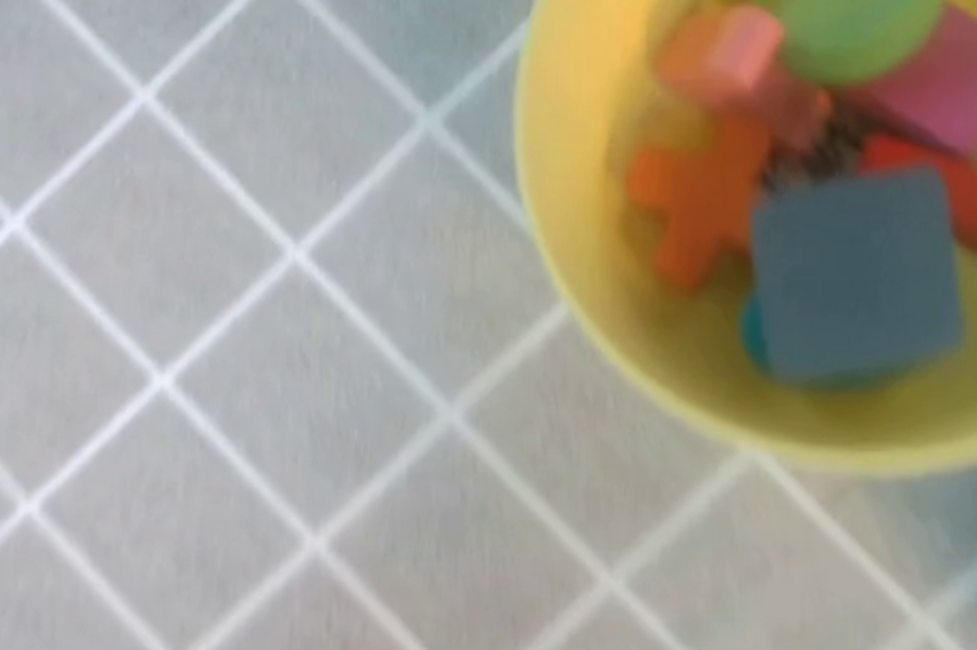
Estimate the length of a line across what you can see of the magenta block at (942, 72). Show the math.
Actual size ~ 2.4 cm
Opposite edges: (906, 132), (976, 17)
Size in the image = sqrt((976 - 906)**2 + (132 - 17)**2) = 135 px
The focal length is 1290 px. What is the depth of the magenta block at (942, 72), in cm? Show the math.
Distance from the camera = focal length * actual size / size in the image = 1290 * 2.4 / 135 = 22.9 cm
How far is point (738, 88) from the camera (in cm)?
23.8
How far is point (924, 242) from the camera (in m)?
0.224
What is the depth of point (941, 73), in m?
0.242
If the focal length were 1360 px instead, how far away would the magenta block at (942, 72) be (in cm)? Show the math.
Distance from the camera = focal length * actual size / size in the image = 1360 * 2.4 / 135 = 24.2 cm
